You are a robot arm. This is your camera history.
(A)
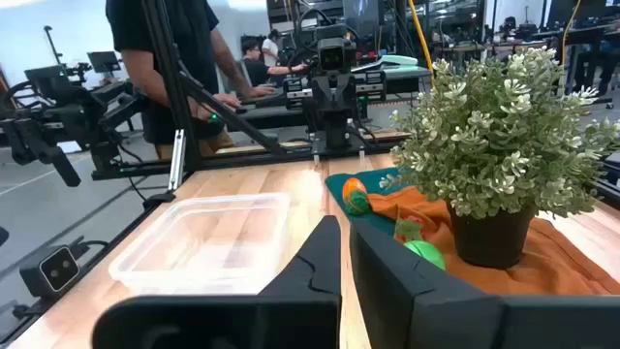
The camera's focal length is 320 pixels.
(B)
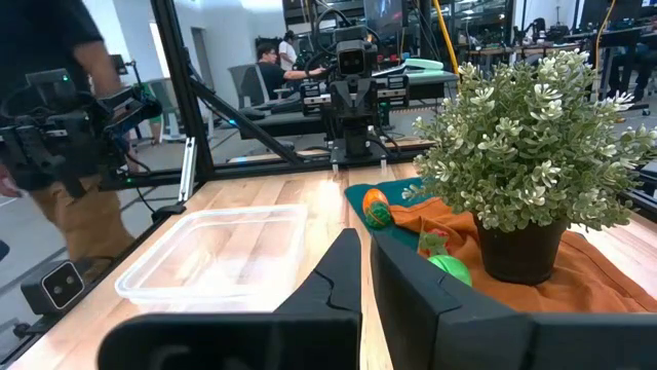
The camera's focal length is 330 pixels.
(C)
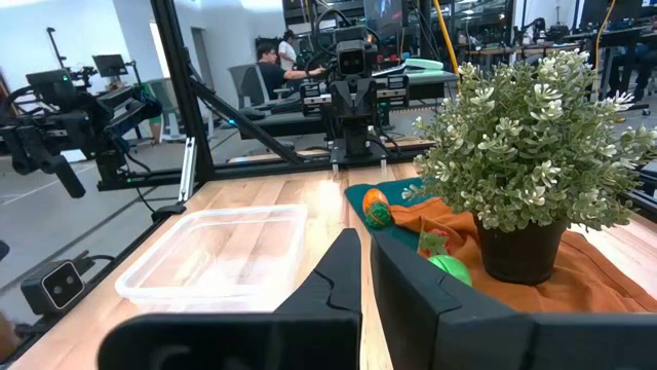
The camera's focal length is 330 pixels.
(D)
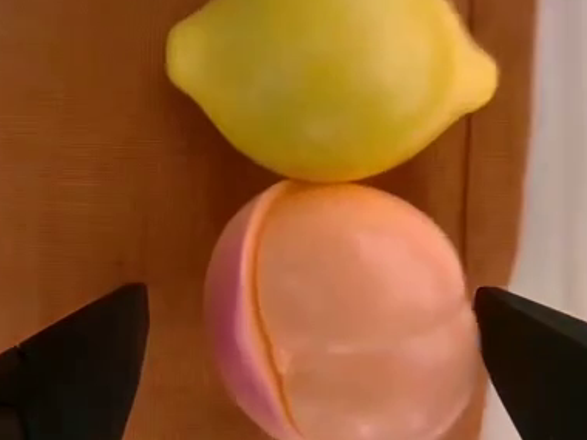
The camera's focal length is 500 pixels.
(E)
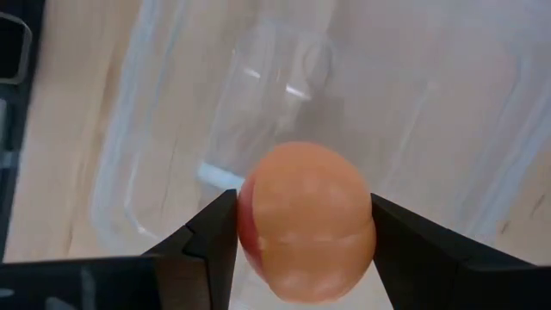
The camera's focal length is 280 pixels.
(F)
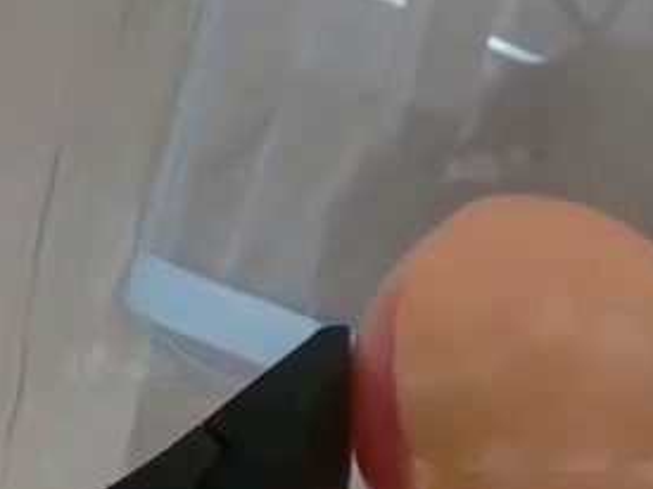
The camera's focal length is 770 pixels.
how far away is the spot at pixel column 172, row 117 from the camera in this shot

roughly 14.6 centimeters

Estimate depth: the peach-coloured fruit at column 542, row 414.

roughly 8.2 centimeters

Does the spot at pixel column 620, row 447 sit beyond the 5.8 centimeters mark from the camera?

yes

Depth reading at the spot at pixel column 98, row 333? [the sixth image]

roughly 15.8 centimeters

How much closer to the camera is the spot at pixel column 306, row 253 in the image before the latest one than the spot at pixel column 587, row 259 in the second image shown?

26.9 centimeters

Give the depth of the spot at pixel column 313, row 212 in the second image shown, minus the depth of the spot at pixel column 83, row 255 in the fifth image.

34.2 centimeters

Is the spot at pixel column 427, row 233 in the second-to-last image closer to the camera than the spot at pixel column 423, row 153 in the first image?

yes

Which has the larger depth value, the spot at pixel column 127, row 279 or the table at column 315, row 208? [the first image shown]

the table at column 315, row 208

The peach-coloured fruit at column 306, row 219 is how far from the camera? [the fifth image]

roughly 8.3 centimeters

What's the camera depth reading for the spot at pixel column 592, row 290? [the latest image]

roughly 8.6 centimeters

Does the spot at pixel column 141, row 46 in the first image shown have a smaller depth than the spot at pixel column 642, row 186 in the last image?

no

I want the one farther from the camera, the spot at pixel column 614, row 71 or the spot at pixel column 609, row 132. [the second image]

the spot at pixel column 614, row 71

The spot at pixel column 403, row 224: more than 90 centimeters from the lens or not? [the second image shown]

no

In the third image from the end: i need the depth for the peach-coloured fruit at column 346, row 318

roughly 9.0 centimeters

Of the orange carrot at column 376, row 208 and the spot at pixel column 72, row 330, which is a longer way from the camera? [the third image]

the orange carrot at column 376, row 208

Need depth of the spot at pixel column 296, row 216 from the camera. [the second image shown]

roughly 43.1 centimeters

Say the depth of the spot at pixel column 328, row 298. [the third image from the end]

roughly 9.0 centimeters

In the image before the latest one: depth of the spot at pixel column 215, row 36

roughly 18.0 centimeters

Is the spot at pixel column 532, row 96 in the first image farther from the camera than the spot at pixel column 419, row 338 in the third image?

yes

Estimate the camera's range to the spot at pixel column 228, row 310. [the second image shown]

roughly 29.5 centimeters

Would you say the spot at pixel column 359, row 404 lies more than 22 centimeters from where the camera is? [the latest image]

no

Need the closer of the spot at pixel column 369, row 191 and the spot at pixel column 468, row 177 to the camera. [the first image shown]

the spot at pixel column 468, row 177

